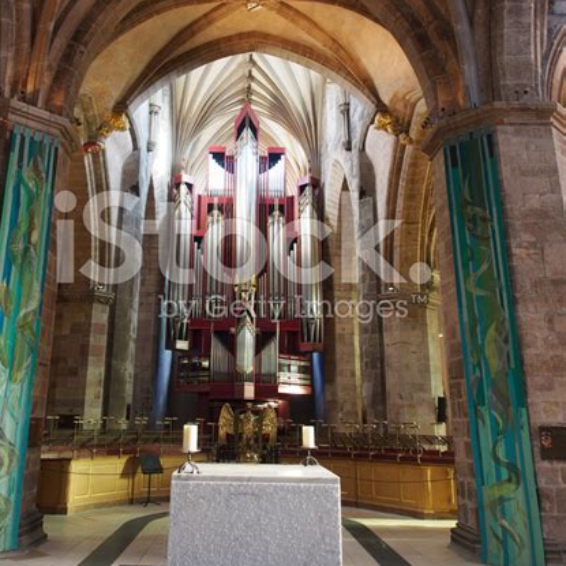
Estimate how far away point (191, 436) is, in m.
4.27
